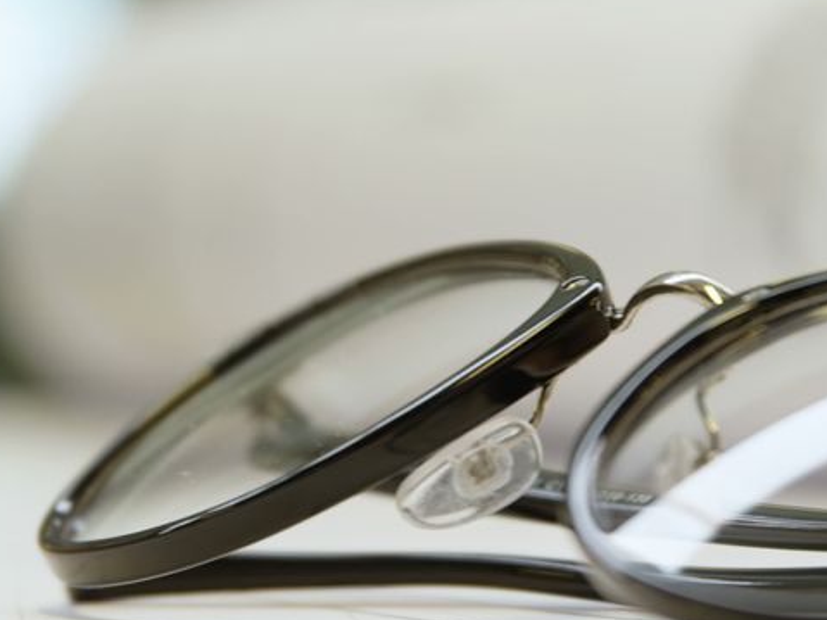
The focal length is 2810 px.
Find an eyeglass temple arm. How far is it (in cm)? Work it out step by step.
Position in the image: (358, 575)
Endpoints: (68, 591), (586, 572)
Span in the image = √((586 - 68)² + (591 - 572)²) = 518 px
Actual span ≈ 4.5 cm
Distance = focal length × actual span / span in the image = 2810 × 4.5 / 518 = 24.4 cm
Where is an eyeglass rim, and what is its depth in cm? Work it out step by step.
Position in the image: (358, 455)
Endpoints: (56, 572), (605, 287)
Span in the image = √((605 - 56)² + (572 - 287)²) = 619 px
Actual span ≈ 4.8 cm
Distance = focal length × actual span / span in the image = 2810 × 4.8 / 619 = 21.8 cm
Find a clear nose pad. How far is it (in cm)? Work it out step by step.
Position in the image: (472, 475)
Endpoints: (403, 513), (537, 436)
Span in the image = √((537 - 403)² + (513 - 436)²) = 155 px
Actual span ≈ 1.2 cm
Distance = focal length × actual span / span in the image = 2810 × 1.2 / 155 = 21.8 cm
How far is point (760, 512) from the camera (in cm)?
21.5
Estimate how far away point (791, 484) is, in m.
0.217
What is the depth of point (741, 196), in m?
0.307
